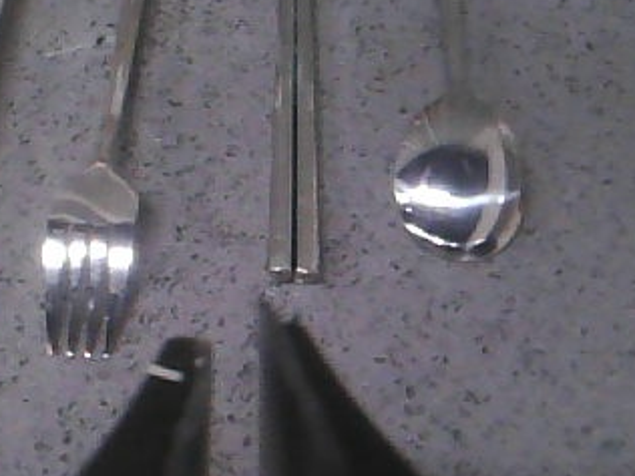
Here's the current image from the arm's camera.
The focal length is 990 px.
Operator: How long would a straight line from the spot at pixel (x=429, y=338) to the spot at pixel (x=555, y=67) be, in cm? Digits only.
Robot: 10.5
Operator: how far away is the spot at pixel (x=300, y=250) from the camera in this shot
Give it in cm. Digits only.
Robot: 27.3
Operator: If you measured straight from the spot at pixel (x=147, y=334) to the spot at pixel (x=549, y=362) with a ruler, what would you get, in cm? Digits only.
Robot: 10.3
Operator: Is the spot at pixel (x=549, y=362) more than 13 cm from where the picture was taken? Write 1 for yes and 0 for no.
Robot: 1
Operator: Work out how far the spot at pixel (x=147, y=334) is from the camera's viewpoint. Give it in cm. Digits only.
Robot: 26.0
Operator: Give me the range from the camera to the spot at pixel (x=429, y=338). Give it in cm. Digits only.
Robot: 26.6
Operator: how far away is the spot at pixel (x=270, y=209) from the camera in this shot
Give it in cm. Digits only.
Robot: 28.2
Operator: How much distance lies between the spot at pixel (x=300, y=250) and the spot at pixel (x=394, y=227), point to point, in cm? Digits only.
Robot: 2.8
